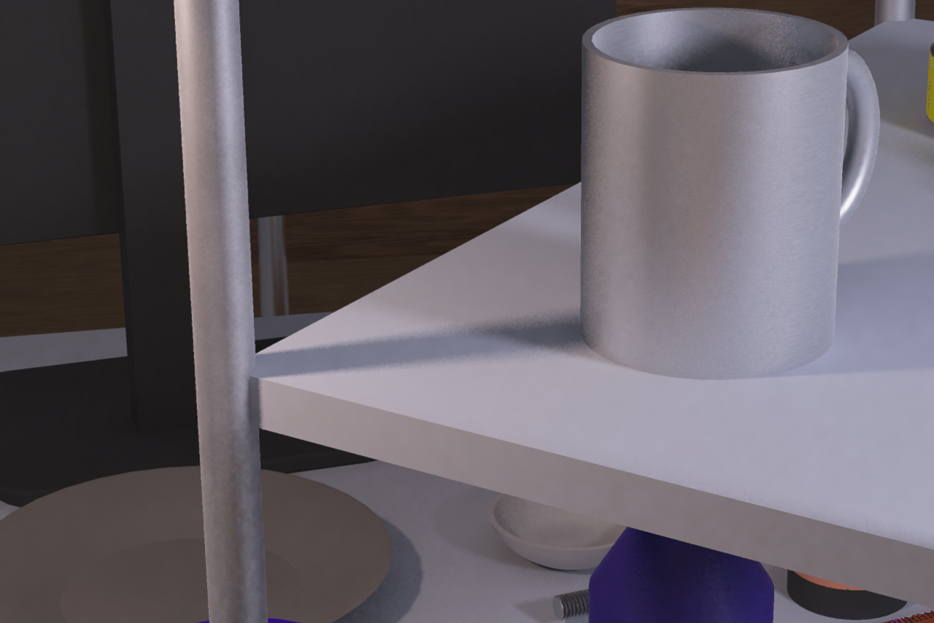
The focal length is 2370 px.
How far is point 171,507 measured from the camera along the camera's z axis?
3.888ft

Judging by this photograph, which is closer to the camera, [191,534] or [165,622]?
[165,622]

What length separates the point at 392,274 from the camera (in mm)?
3359

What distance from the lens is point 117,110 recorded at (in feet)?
3.973

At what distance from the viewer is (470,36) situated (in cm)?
128.1

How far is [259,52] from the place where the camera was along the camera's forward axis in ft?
4.095

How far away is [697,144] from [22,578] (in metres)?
0.546

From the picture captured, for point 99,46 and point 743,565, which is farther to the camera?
point 99,46

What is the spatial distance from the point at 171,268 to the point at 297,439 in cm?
11.4

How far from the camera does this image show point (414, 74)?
1.279 meters

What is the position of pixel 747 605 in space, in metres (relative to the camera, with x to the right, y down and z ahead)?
(0.098, 0.102, 0.827)

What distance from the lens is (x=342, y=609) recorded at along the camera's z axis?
1.063m

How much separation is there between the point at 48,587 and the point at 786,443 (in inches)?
21.59

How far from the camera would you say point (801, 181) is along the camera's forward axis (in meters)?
0.690

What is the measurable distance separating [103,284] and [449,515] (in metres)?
2.173

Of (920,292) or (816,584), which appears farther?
(816,584)

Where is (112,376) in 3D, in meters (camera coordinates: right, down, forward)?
(-0.202, 0.037, 1.350)
